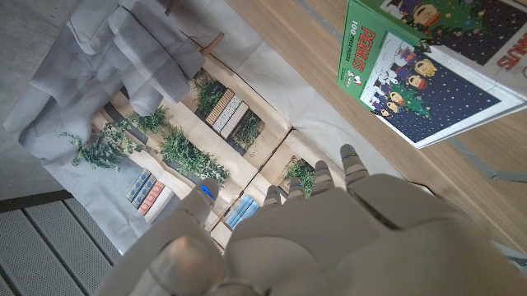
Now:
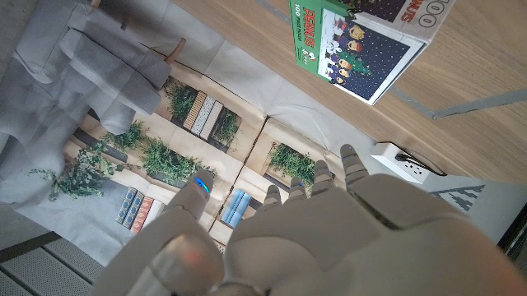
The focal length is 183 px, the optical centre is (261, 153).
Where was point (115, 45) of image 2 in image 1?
[156, 29]
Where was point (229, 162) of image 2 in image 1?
[244, 166]
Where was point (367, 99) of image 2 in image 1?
[414, 142]
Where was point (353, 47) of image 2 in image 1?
[415, 83]
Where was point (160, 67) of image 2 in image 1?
[194, 57]
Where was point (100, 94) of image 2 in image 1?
[135, 74]
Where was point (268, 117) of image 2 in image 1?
[292, 128]
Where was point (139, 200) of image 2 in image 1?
[151, 183]
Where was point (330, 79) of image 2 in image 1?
[373, 109]
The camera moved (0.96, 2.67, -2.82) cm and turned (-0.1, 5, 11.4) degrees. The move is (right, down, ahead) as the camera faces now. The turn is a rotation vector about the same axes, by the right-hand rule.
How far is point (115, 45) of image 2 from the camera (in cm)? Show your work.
In image 1: (156, 29)
Lens distortion: small, but non-square pixels can throw off triangulation
Estimated depth ≈ 65.3 cm
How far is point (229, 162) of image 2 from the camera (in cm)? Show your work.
In image 1: (244, 166)
Lens distortion: small
Without the rotation = (244, 166) rotated by (0.1, -5, -11.4) degrees = (231, 171)
Parallax in y = 171 - 162 = 9 px, too small to triangulate
Estimated depth ≈ 64.0 cm
